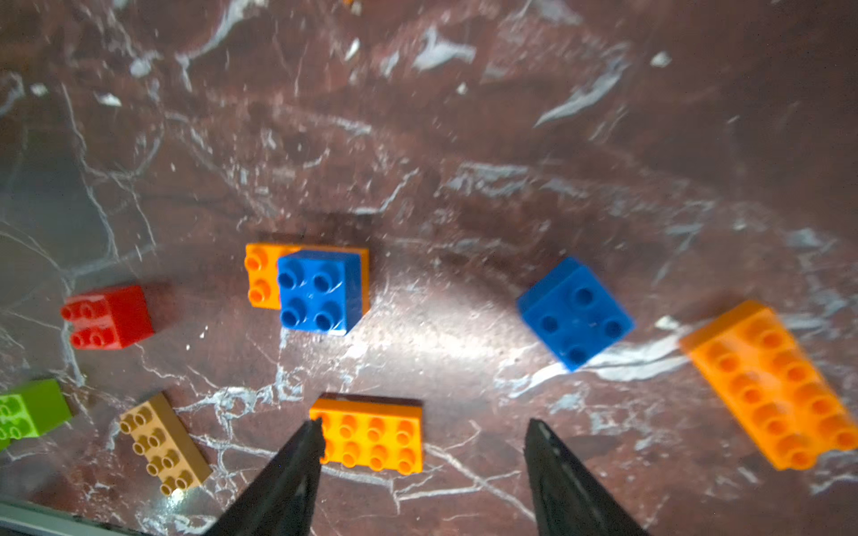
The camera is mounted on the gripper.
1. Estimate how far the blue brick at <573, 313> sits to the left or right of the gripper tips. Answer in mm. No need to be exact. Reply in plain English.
Roughly 60mm right for the blue brick at <573, 313>.
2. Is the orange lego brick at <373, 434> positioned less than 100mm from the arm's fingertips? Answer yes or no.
Yes.
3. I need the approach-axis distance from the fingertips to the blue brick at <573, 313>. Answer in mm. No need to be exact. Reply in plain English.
Approx. 38mm.
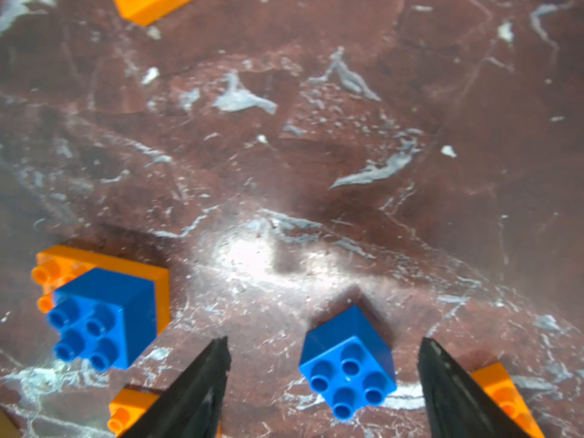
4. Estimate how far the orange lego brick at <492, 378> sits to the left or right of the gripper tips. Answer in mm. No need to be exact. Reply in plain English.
Roughly 79mm right for the orange lego brick at <492, 378>.
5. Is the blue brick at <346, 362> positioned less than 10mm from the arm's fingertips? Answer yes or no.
No.
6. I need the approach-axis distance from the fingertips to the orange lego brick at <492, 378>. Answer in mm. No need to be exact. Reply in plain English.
Approx. 11mm.
